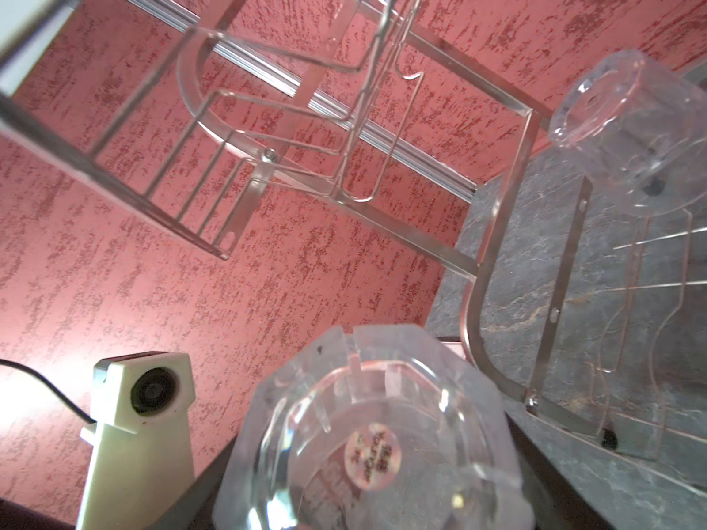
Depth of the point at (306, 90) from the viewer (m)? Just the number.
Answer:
0.221
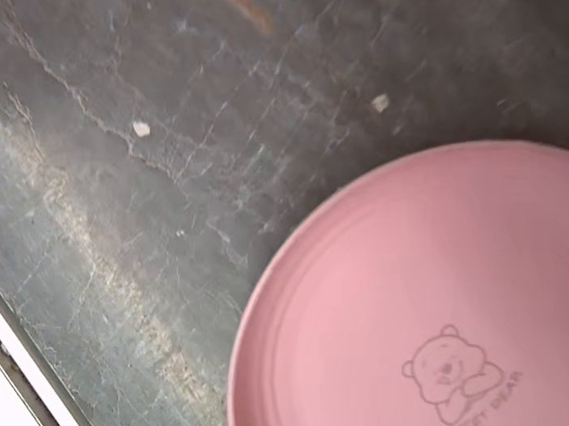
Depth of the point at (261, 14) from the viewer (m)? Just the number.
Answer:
0.259
